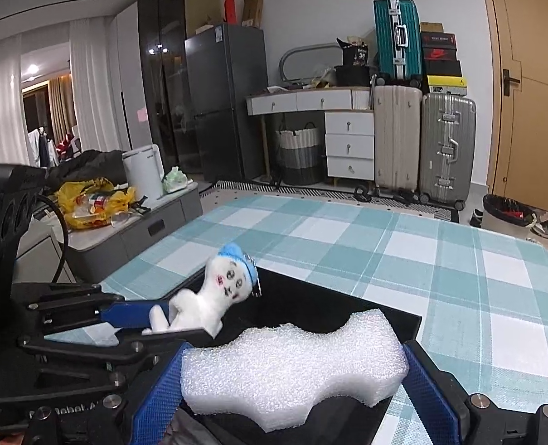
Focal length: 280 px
Input: Is the foam at pixel <293, 373> more in the foreground than the point at <353, 41>?
Output: Yes.
Input: the point at <458, 311> further from lens than the checked table at pixel <456, 265>
Output: No.
Input: I need to know which of the point at <493, 351> and the point at <368, 351> is farther from the camera.
Output: The point at <493, 351>.
Input: I'd like the distance from the camera to the point at <236, 440>. In m, please.
Output: 0.099 m.
Input: Report the depth value at the point at <112, 220>. In m, please.
Output: 0.885 m.
Input: Quick one: depth of the point at <310, 269>, in m?
Output: 0.344 m.
Input: If you measured straight from the foam at pixel <293, 373> to the checked table at pixel <456, 265> with a ruler, what would you get, in m?
Output: 0.324 m.
Input: What's the length of the vector from the point at <112, 220> to the point at <353, 41>, in m?
Output: 1.818 m.
